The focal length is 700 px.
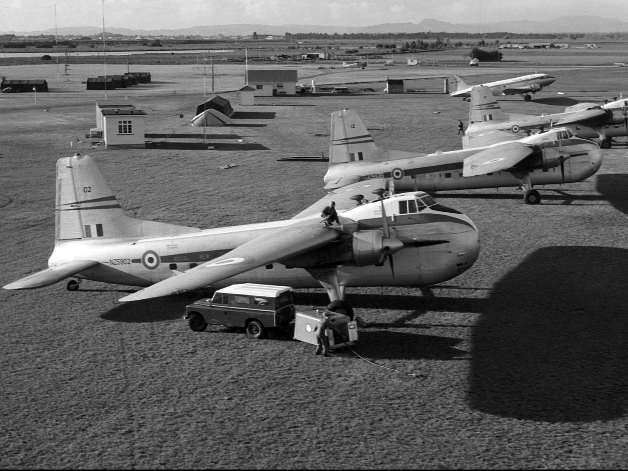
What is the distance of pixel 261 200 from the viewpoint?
138 feet

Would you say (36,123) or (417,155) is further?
(36,123)

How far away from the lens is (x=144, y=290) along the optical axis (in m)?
18.9

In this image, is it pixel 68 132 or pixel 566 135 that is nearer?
pixel 566 135

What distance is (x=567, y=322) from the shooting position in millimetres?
23125

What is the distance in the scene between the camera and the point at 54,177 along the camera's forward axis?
161ft

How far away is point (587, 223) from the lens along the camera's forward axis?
118 feet

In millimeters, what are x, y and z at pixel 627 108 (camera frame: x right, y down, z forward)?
(26022, -10522, 57501)

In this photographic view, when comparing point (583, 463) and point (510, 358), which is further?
point (510, 358)

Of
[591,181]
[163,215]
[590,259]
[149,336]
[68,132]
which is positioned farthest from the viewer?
[68,132]

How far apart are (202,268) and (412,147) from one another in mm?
42478

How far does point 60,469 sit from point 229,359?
21.9ft

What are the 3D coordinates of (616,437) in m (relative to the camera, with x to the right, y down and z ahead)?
(6.97, 4.63, 15.97)

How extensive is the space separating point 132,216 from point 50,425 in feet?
73.2

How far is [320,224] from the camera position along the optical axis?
23.5 m

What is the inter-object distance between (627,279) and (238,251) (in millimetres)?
15553

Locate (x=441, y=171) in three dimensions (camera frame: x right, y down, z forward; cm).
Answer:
(755, -375, 4104)

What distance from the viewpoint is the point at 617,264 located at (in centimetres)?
2914

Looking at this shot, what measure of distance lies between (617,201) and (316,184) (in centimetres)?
1876

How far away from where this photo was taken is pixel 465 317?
943 inches

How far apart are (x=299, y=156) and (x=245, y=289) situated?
36092 millimetres

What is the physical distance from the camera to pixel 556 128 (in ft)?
149

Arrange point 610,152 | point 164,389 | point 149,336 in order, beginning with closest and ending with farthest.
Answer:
point 164,389
point 149,336
point 610,152
